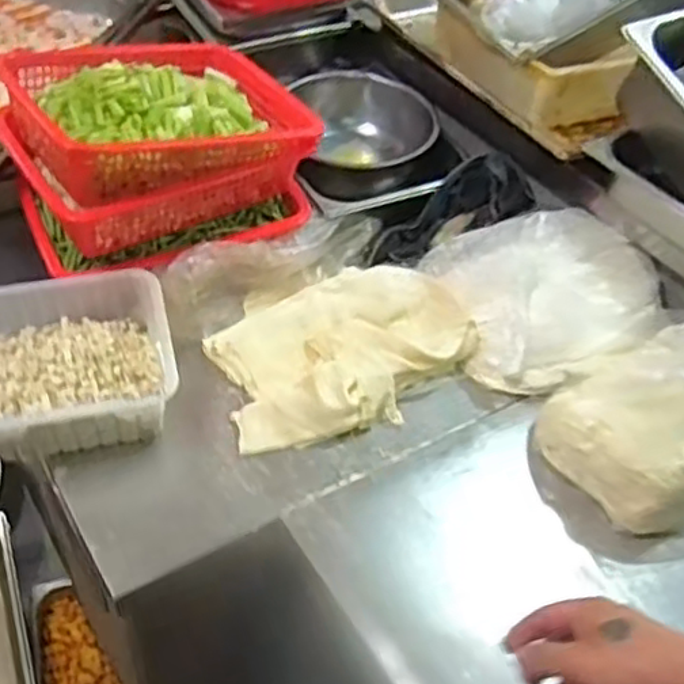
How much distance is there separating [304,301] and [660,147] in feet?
1.536

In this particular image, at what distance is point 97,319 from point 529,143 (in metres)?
0.658

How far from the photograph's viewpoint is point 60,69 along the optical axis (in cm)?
99.2

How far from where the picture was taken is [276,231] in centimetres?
107.9

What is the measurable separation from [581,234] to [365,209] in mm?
276

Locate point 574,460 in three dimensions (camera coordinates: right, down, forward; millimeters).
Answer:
(245, 130, 908)

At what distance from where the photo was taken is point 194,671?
1424mm

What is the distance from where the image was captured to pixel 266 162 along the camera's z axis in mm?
1007

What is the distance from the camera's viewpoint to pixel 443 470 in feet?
3.013

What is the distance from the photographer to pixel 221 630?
1438 millimetres

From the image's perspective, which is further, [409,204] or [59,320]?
[409,204]

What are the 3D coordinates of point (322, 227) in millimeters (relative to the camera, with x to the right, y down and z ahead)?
(-31, -154, 1104)

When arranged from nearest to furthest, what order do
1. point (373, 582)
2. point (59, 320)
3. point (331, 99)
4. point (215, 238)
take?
point (373, 582) < point (59, 320) < point (215, 238) < point (331, 99)

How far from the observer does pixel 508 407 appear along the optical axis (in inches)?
39.84

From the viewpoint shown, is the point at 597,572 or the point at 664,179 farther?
the point at 664,179

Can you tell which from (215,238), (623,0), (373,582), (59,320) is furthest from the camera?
(623,0)

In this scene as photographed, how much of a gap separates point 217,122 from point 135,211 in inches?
5.85

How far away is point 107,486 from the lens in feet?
2.827

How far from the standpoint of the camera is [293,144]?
1029 mm

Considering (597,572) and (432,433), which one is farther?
(432,433)

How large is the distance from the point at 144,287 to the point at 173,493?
241 mm

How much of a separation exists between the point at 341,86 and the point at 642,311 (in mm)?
577

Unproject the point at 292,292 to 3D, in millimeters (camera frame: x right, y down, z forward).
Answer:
(-69, -65, 1071)
